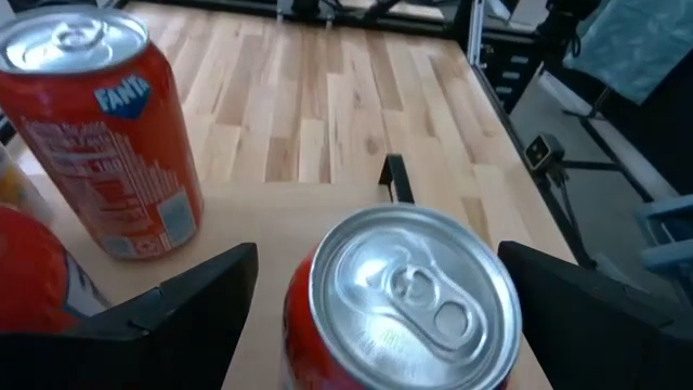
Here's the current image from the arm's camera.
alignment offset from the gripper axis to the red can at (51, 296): 0.09 metres to the left; 0.00 metres down
